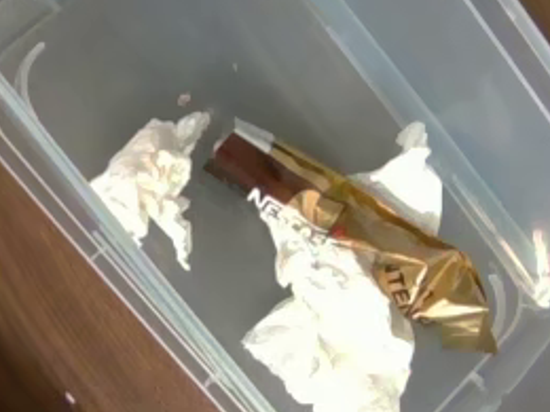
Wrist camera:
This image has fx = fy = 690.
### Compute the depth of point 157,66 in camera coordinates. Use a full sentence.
The camera is separated from point 157,66 by 35.3 cm.

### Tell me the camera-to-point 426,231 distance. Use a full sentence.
Looking through the camera, point 426,231 is about 34.9 cm away.

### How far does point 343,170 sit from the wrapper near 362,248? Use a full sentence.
The actual distance between the wrapper near 362,248 and point 343,170 is close to 6.2 cm.

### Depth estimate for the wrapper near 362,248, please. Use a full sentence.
The camera is separated from the wrapper near 362,248 by 33.6 cm.

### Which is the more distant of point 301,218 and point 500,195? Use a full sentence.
Given point 301,218 and point 500,195, the farther one from the lens is point 500,195.

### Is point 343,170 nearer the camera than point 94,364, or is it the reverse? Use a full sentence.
Looking at point 343,170 and point 94,364, the camera sits closer to point 94,364.

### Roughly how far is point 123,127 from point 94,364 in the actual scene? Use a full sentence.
The distance separating point 123,127 and point 94,364 is roughly 11.9 cm.

